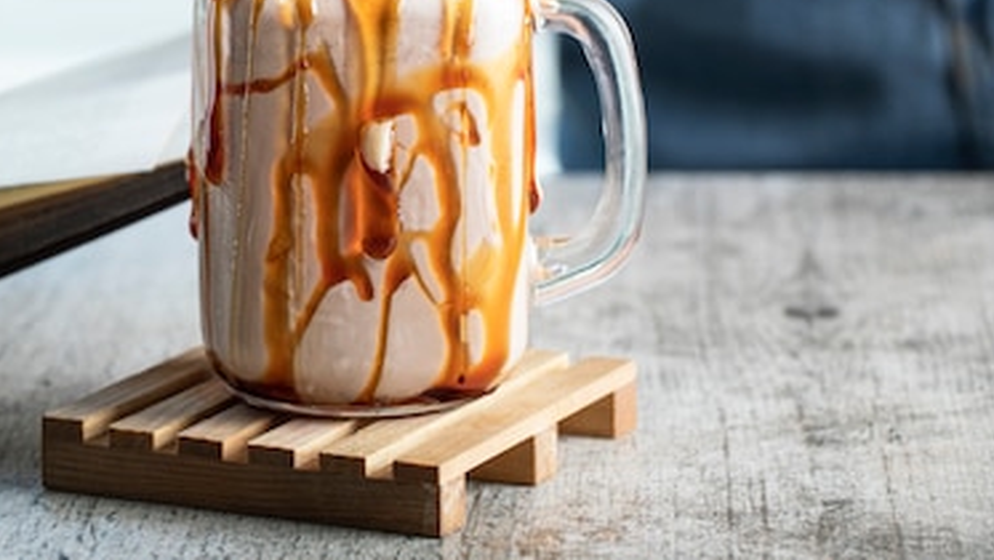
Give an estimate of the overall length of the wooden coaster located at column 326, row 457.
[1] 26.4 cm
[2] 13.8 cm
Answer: 2
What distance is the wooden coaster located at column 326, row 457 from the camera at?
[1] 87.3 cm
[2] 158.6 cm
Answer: 1
